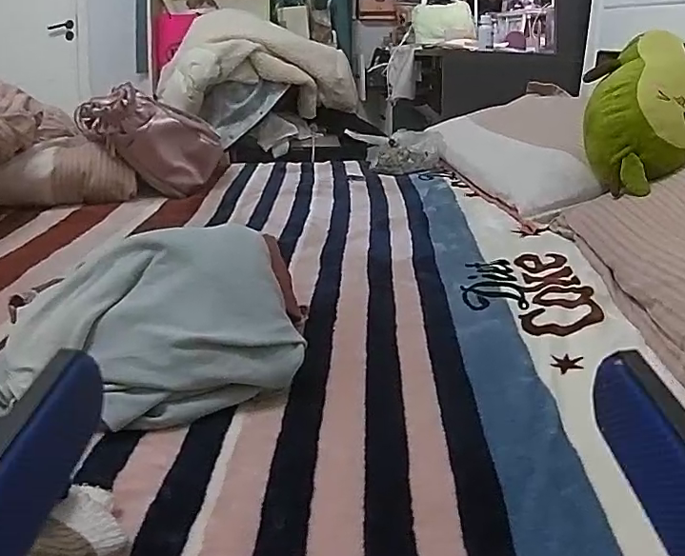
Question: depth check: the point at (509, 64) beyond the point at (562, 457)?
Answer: Yes.

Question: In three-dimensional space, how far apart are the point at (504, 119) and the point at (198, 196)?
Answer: 72.0 centimeters.

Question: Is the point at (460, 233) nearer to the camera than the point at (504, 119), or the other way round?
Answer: The point at (460, 233).

